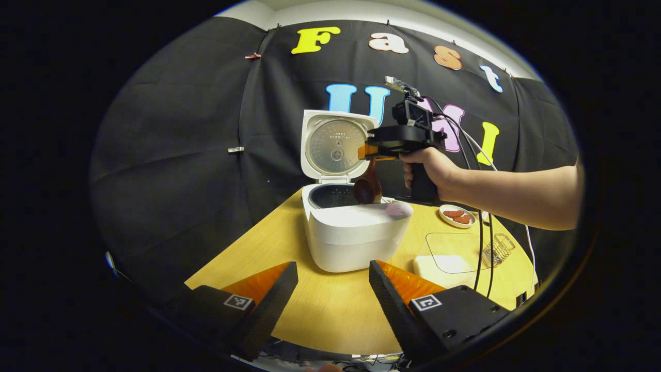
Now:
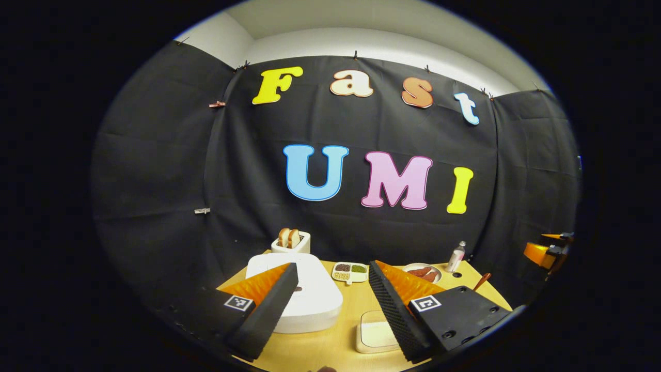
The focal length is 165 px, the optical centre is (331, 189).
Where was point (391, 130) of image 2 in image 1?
[427, 81]
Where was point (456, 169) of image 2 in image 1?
[485, 123]
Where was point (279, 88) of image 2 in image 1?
[318, 41]
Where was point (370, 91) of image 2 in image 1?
[405, 49]
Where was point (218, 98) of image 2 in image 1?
[254, 51]
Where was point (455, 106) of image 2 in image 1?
[481, 74]
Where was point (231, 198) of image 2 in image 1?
[268, 137]
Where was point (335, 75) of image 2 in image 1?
[372, 35]
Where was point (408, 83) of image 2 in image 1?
[439, 49]
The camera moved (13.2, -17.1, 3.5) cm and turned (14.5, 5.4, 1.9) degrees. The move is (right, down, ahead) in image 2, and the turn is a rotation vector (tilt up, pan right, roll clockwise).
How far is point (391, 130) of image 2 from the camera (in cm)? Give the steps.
Match in image 1: (427, 81)
Lens distortion: too large to triangulate
Estimated depth ≈ 76.1 cm
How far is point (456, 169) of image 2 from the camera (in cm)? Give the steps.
Match in image 1: (485, 123)
Lens distortion: too large to triangulate
Estimated depth ≈ 72.9 cm
